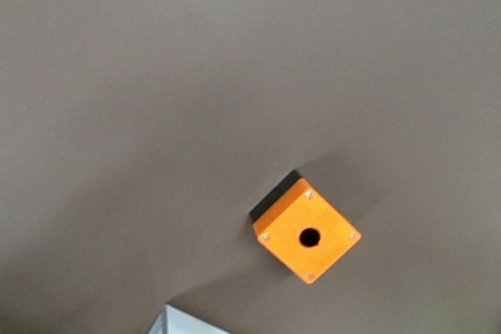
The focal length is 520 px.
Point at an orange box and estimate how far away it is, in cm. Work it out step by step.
Pixel: (298, 226)
Endpoints: (268, 195), (334, 262)
Apparent span = √((334 - 268)² + (262 - 195)²) = 94 px
True span ≈ 9.5 cm
Distance = focal length · true span / apparent span = 520 · 9.5 / 94 = 52.6 cm
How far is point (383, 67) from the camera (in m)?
0.525
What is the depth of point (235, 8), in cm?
50.0
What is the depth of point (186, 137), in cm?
53.4
